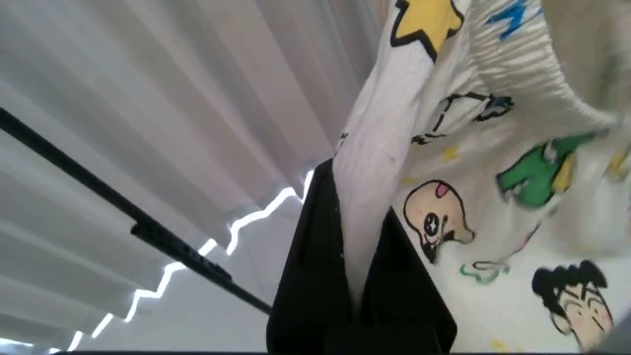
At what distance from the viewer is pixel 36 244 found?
1054 millimetres

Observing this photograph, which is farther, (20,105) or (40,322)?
(40,322)

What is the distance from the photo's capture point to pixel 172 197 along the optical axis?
117.2 centimetres

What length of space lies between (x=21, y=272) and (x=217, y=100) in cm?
89.4

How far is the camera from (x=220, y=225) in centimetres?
135.2

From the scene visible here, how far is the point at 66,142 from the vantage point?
898 millimetres

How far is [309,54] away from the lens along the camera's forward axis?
42.02 inches

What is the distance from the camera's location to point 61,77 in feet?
2.676

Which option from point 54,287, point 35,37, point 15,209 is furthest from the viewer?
point 54,287

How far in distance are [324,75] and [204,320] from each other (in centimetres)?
101.1

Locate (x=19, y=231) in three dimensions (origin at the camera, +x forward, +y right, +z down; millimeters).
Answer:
(1001, -915, 160)

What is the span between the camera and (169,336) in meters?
1.222

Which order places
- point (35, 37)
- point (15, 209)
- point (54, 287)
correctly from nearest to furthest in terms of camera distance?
point (35, 37)
point (15, 209)
point (54, 287)

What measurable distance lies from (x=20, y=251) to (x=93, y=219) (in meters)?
0.231

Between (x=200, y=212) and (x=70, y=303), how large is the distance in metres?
0.626

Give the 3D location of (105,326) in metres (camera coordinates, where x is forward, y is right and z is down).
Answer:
(1.349, -0.872, 0.620)

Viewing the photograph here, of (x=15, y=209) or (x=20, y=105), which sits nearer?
(x=20, y=105)

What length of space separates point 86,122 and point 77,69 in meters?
0.151

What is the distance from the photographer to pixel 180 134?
105.2 centimetres

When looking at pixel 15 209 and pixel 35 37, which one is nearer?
pixel 35 37

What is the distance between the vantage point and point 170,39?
867 mm

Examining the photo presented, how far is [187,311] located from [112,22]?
1.021m

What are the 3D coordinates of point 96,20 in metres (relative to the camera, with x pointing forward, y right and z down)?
(0.776, -0.525, -0.389)
